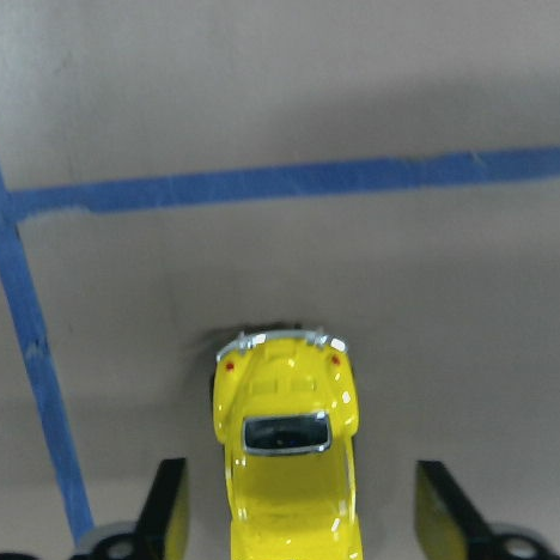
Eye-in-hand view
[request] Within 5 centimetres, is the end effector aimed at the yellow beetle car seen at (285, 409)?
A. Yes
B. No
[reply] A
